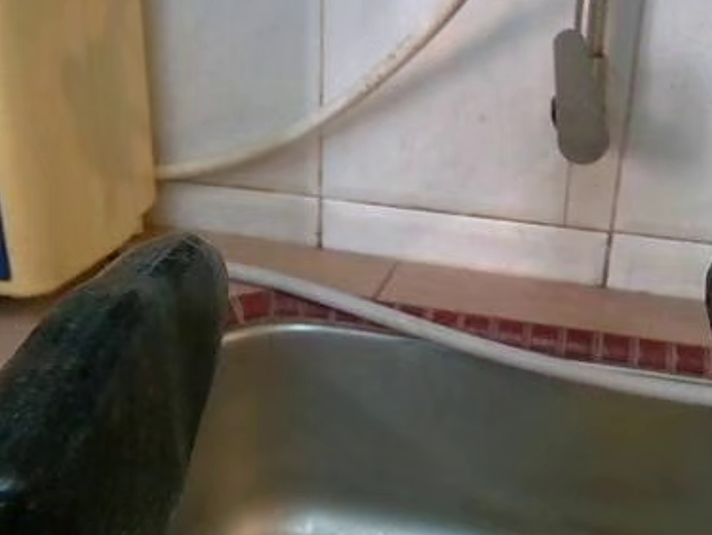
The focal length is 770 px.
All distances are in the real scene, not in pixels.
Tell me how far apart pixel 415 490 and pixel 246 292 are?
0.153 metres

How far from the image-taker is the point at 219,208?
52.5cm

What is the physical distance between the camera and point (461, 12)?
43.4cm

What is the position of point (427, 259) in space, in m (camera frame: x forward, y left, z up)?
(0.496, -0.046, 0.006)

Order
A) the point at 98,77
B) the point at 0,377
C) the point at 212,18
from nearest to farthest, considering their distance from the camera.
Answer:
the point at 0,377 < the point at 98,77 < the point at 212,18

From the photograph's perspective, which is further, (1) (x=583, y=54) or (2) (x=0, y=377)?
(1) (x=583, y=54)

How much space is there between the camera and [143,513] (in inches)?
3.02

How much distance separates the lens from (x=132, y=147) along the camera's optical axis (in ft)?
1.528

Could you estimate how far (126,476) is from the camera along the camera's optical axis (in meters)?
0.072

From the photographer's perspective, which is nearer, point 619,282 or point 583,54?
point 583,54

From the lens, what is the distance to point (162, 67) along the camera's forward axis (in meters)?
0.501

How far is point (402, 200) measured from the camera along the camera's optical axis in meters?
0.488

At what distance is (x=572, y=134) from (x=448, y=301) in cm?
12.5

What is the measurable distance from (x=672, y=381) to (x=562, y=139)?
0.135 m

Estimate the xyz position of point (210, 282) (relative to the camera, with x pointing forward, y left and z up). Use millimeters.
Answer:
(96, 18, -2)

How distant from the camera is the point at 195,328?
9.1cm

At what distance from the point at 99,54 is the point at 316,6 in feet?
0.434

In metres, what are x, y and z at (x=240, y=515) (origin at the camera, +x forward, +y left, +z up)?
(0.458, 0.067, -0.143)

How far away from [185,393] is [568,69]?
0.326 m

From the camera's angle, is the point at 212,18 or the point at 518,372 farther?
the point at 212,18

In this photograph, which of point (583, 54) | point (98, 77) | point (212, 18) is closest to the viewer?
point (583, 54)

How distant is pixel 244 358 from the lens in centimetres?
43.7
